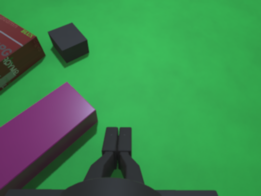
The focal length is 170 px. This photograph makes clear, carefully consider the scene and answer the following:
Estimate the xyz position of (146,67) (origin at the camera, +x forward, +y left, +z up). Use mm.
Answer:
(216, -21, 39)

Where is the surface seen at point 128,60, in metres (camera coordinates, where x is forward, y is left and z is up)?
(0.218, 0.003, 0.049)

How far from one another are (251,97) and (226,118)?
0.052 meters

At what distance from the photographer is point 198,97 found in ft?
0.666

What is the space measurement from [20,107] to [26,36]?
0.249 ft

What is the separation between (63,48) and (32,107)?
0.079 m

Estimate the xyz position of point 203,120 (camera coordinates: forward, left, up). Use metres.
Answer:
(0.189, -0.082, -0.025)

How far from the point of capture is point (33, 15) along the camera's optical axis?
0.237 meters

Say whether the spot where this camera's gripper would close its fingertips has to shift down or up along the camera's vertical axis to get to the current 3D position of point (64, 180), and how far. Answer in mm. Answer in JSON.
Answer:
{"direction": "down", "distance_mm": 38}

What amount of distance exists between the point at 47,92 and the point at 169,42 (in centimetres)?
17.6

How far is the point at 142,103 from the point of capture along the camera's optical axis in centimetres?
19.1

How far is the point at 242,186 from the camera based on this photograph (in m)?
0.161

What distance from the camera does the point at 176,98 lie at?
0.652 ft

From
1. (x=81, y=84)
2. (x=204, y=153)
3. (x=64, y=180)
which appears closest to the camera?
(x=64, y=180)

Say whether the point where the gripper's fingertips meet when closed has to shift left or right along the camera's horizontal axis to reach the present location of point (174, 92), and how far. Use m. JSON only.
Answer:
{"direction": "right", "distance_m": 0.064}

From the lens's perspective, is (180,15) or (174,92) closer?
(174,92)

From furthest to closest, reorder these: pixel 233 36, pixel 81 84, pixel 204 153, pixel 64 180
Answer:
pixel 233 36 → pixel 81 84 → pixel 204 153 → pixel 64 180

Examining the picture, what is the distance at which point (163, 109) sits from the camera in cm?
19.0

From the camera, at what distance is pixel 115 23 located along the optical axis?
0.249 m

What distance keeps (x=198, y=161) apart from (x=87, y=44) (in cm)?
18.0

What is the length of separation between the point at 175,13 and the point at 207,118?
184mm

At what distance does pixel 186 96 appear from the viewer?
0.661 feet

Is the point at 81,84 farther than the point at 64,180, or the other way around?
the point at 81,84

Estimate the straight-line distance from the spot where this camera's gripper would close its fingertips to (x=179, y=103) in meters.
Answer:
0.087

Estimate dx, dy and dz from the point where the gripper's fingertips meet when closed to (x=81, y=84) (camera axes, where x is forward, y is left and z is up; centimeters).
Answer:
(4.6, 4.7, 5.0)

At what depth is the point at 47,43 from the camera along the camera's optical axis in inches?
8.55
